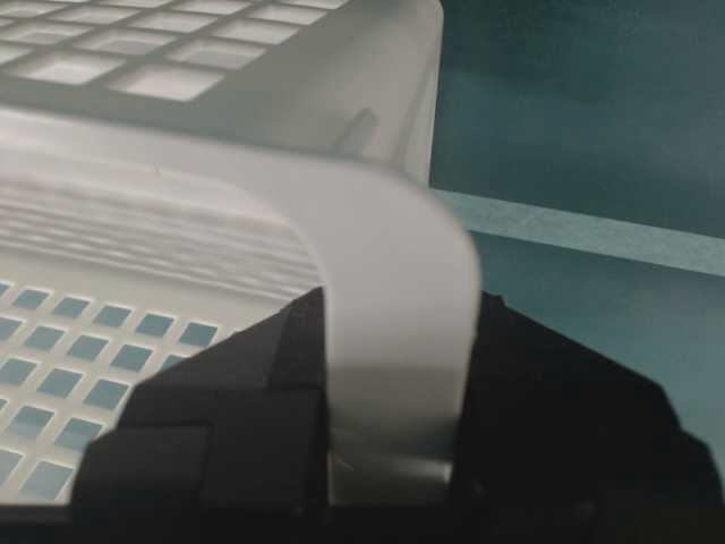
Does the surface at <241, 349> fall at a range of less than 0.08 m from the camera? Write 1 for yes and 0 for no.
0
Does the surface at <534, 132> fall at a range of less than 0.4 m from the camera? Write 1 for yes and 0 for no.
1
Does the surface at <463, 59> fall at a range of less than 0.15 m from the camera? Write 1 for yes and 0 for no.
0
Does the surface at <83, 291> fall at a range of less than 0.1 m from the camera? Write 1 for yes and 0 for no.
0
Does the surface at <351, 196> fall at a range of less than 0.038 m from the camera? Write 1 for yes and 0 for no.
0
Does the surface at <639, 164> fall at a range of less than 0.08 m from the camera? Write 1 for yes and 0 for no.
0
